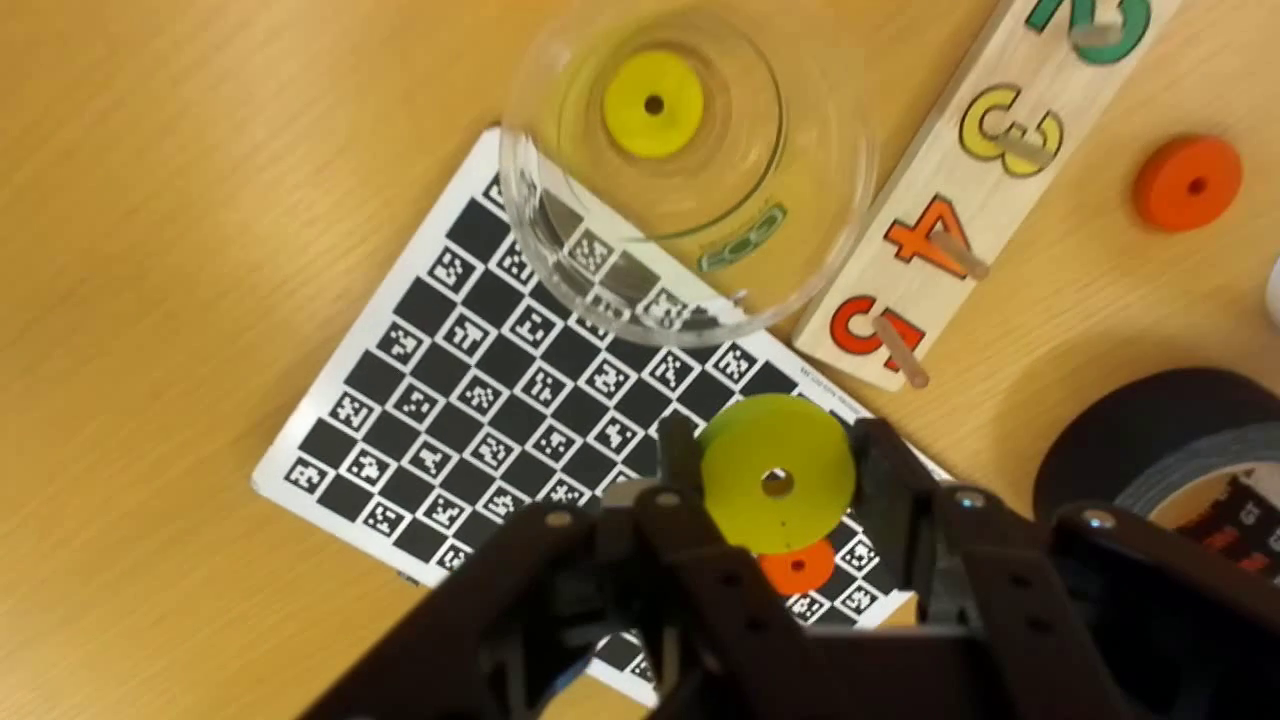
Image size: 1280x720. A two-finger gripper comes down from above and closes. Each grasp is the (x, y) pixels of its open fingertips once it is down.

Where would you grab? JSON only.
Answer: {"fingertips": [[1138, 250], [1229, 109]]}

